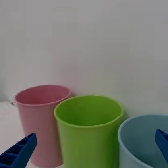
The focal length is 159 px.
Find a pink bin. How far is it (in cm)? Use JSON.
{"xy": [38, 122], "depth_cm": 43.0}
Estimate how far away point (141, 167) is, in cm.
22.7
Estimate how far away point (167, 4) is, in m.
0.295
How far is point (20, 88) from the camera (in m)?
0.777
